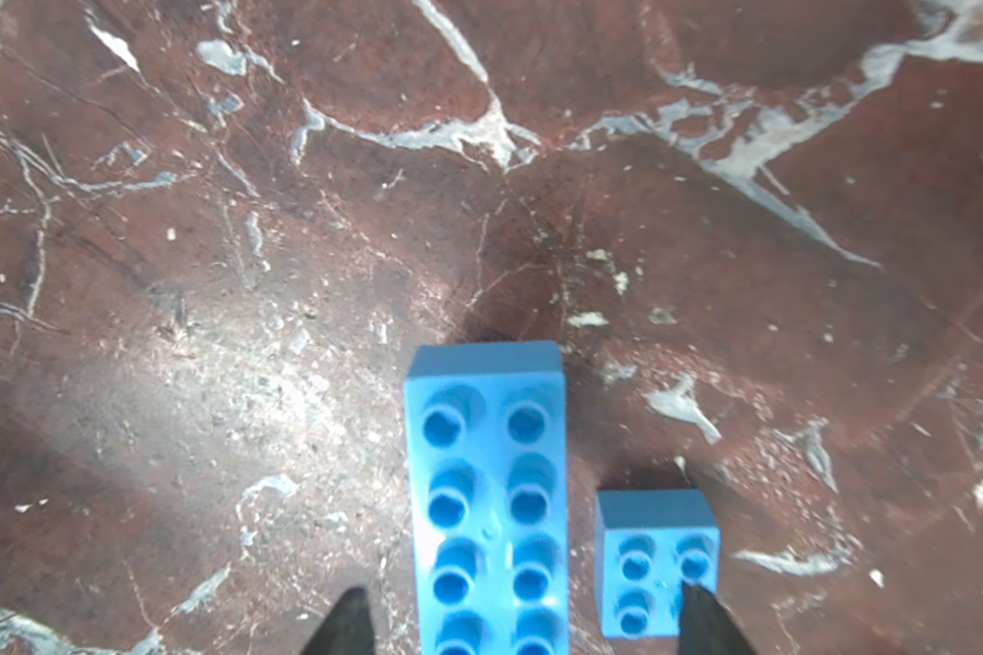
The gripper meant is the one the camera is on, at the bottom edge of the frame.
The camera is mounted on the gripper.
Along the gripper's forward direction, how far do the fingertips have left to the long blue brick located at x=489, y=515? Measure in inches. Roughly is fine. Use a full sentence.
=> In the pointing direction, the distance still to close between the jaws and the long blue brick located at x=489, y=515 is 1 inch.
